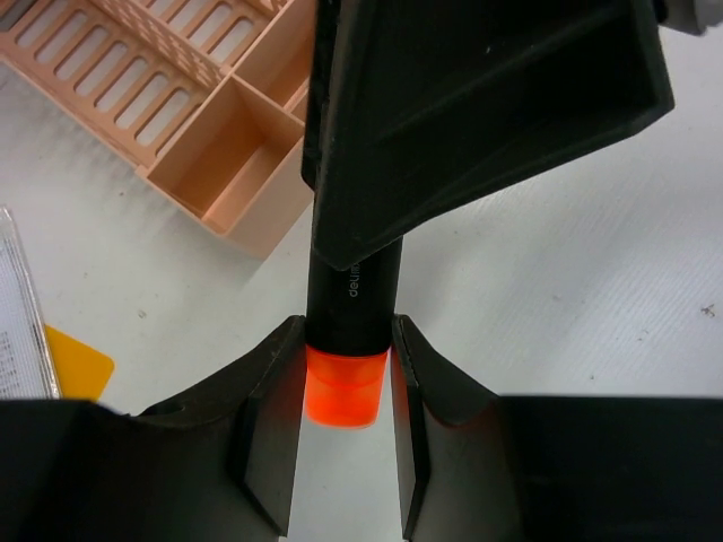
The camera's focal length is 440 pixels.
the surface at (250, 437) depth (from camera): 7.4 centimetres.
measured depth of the surface at (151, 59): 35.8 centimetres.
depth of the surface at (296, 278): 33.2 centimetres.
greater camera distance (the surface at (641, 120), the surface at (197, 193)): The surface at (197, 193).
the surface at (296, 278) to the surface at (624, 331) straight line: 24.3 centimetres.
the surface at (634, 236) depth value: 32.5 centimetres.
depth at the surface at (624, 331): 31.7 centimetres.
